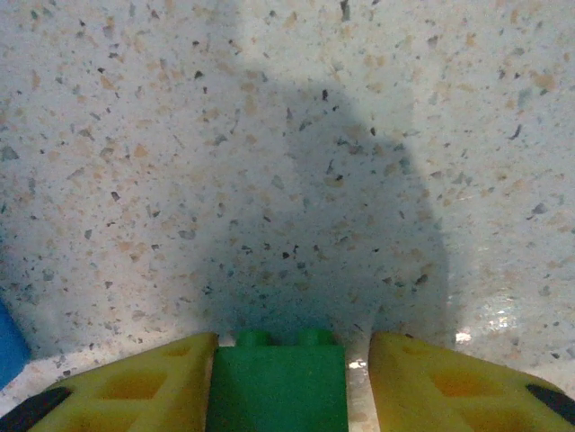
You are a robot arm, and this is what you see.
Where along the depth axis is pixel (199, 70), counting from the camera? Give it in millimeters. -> around 82 mm
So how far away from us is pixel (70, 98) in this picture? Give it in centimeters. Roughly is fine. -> around 9 cm
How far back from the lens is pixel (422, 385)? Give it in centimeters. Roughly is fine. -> around 6 cm
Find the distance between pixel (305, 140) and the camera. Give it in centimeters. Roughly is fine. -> around 8 cm
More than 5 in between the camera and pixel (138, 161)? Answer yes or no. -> no
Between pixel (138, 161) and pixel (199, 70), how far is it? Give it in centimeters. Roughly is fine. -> around 3 cm
